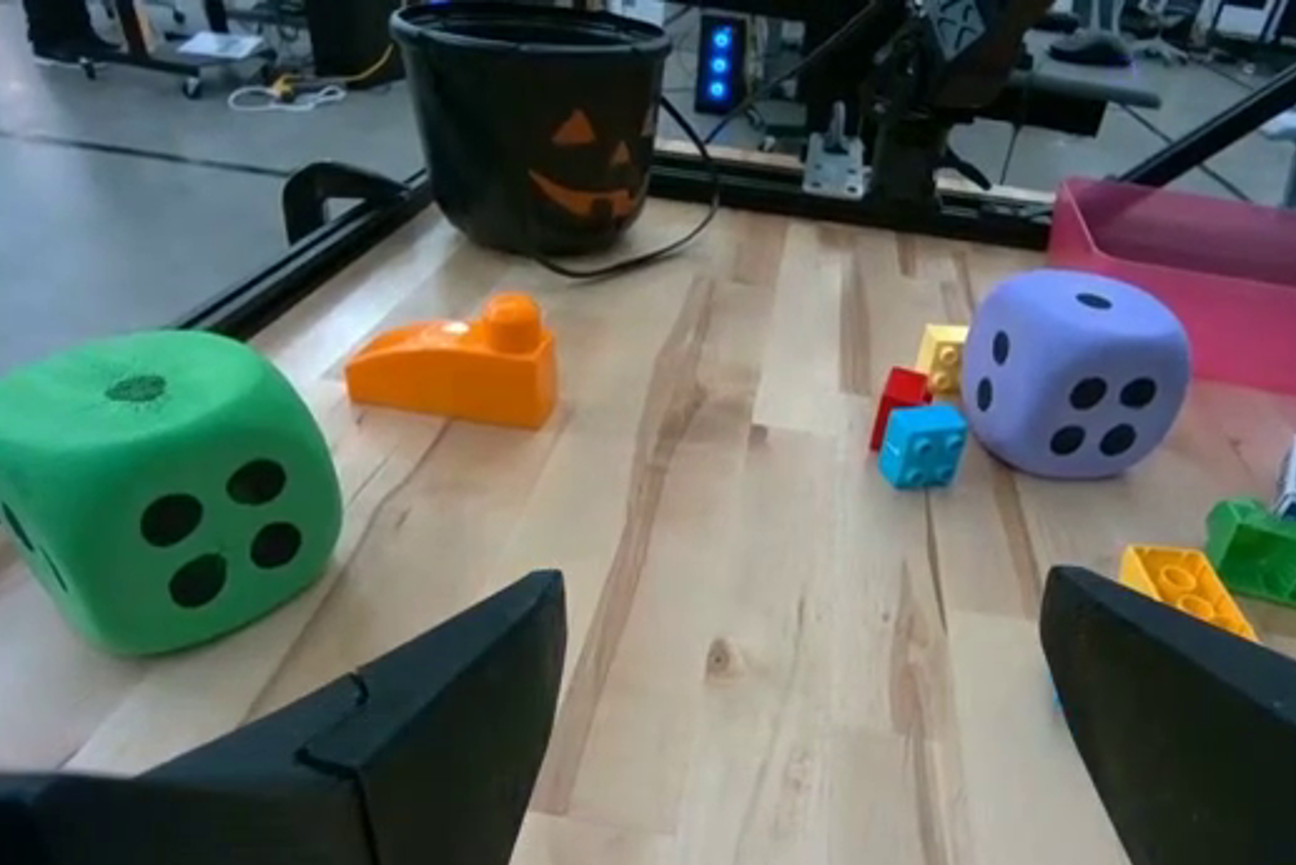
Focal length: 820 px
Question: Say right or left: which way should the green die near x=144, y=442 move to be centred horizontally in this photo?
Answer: right

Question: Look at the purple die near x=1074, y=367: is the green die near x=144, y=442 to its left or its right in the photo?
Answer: left

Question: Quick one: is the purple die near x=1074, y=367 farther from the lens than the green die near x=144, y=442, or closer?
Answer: farther

